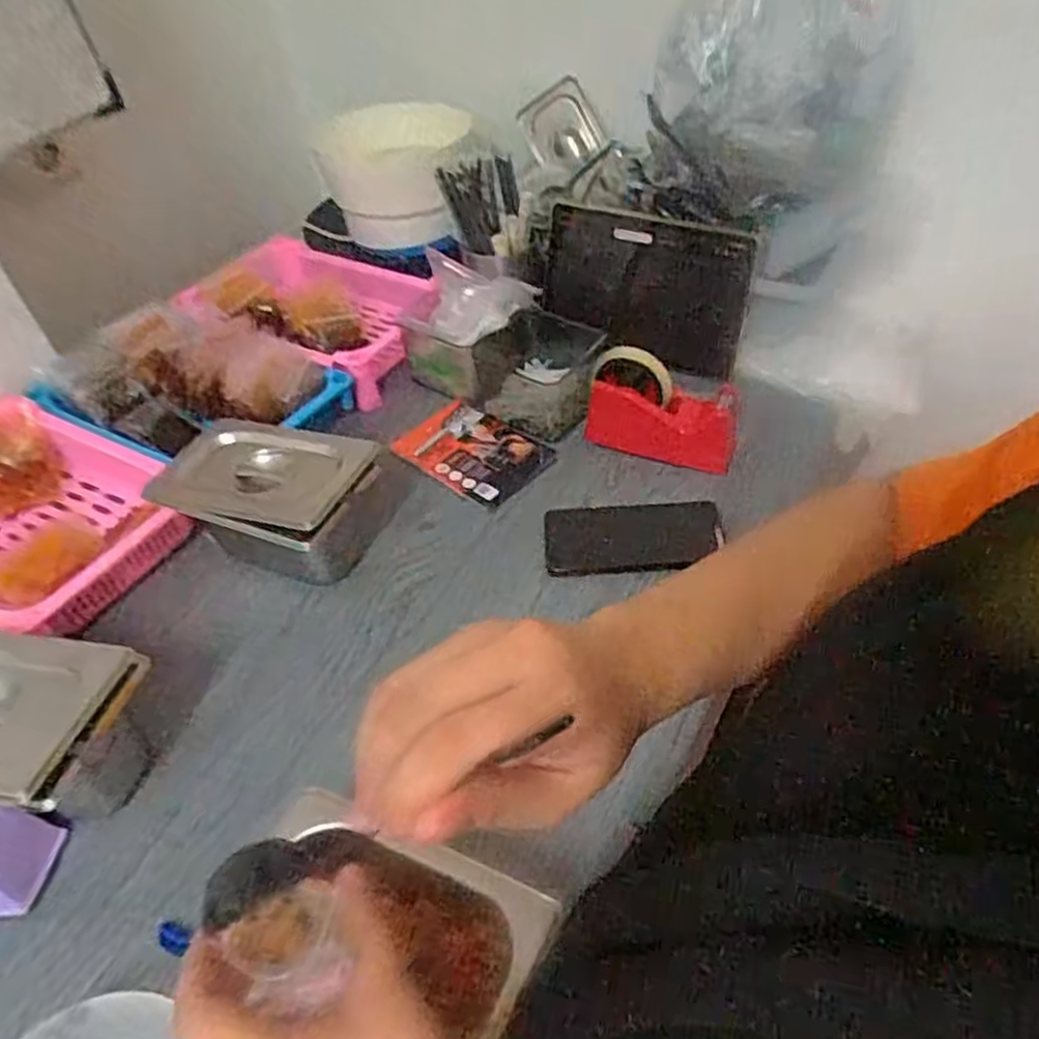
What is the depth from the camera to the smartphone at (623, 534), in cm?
72.4
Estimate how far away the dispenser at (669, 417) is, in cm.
77.6
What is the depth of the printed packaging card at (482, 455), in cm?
80.9
